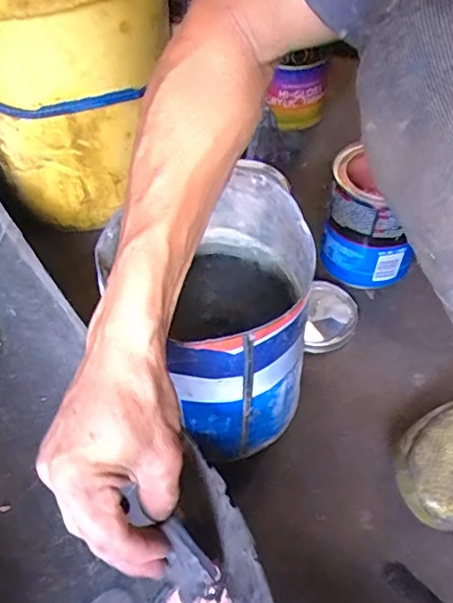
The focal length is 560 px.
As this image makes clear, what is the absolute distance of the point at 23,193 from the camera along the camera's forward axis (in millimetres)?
665

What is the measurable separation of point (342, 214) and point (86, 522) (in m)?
0.416

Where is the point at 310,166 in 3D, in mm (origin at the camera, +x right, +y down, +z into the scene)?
(112, -182, 795)

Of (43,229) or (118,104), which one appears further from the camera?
(43,229)

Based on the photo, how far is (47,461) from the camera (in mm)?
271

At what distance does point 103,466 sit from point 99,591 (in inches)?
6.92

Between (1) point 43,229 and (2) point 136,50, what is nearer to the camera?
(2) point 136,50

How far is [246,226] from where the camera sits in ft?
1.626

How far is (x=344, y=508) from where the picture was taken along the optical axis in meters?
0.477

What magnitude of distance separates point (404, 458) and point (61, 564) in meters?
0.291

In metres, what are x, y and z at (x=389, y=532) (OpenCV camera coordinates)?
(0.133, 0.192, 0.463)

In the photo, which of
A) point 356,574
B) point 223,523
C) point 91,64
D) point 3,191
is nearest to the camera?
point 223,523

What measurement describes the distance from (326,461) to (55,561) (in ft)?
0.812

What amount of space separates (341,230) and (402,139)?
0.379 meters

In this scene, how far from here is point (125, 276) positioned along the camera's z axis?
12.06 inches

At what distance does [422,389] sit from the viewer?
1.803ft

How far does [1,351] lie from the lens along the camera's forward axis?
54.6cm

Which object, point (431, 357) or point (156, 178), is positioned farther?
point (431, 357)

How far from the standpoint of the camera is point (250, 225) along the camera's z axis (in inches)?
19.29

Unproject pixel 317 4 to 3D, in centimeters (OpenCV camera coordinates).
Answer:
(4.4, -14.7, 29.8)

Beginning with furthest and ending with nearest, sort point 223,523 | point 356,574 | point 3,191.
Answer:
point 3,191, point 356,574, point 223,523

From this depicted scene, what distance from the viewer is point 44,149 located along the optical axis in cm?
60.0

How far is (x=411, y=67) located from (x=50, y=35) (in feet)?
1.343
